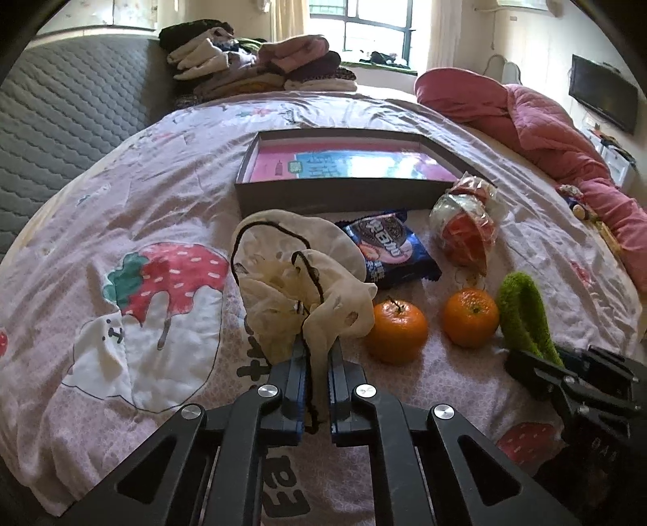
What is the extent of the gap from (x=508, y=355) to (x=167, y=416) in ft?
0.73

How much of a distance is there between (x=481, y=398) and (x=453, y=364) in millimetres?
29

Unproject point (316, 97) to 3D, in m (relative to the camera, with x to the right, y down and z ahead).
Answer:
(-0.010, -0.636, 0.719)

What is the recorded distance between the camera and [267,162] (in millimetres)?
324

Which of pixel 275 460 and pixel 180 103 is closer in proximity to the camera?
pixel 275 460

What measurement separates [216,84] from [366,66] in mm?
2085

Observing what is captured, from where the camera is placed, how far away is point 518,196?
0.29 m

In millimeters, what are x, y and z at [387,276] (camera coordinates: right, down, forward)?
(44, -1, 158)

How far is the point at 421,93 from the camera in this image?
751mm

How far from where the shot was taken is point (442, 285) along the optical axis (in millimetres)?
176

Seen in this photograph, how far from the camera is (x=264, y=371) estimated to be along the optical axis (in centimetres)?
13.0

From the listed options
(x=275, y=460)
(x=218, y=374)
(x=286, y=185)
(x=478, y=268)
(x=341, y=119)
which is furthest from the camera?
(x=341, y=119)

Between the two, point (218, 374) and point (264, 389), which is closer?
point (264, 389)

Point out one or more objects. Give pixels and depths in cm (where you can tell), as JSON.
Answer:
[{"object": "grey padded headboard", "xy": [61, 121]}, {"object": "cream cloth pouch", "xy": [299, 279], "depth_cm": 11.7}, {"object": "blue cookie packet", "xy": [388, 251], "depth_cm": 16.4}, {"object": "open grey box", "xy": [348, 198], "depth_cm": 23.3}, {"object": "pink quilt", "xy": [526, 117]}]

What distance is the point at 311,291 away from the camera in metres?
0.12

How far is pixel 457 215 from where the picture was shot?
0.539ft

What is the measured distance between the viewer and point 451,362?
0.434 ft

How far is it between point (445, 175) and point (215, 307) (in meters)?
0.34
